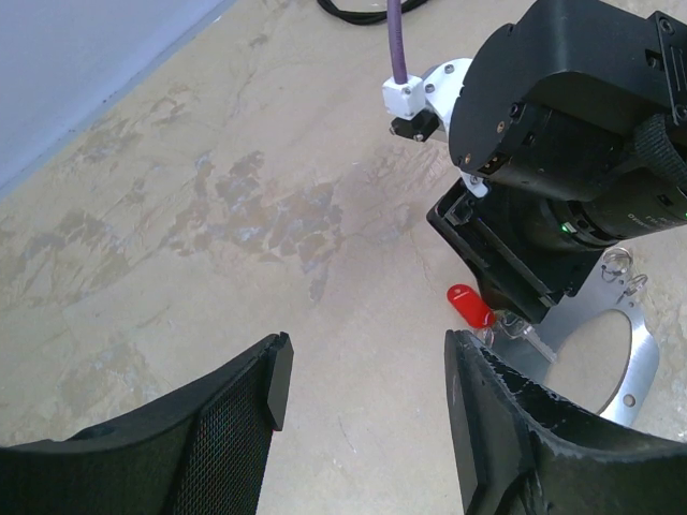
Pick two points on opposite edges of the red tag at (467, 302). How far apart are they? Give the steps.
Actual size ≈ 4.3 cm
Edges: (453, 286), (488, 326)
Apparent size = √((488 - 453)² + (326 - 286)²) = 53 px
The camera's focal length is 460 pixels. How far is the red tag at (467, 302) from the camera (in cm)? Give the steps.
Depth = focal length × actual size / apparent size = 460 × 4.3 / 53 = 37.3 cm
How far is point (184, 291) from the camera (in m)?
0.415
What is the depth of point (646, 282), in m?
0.373
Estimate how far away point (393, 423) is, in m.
0.356
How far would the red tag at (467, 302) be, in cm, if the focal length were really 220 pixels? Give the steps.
Depth = focal length × actual size / apparent size = 220 × 4.3 / 53 = 17.8 cm
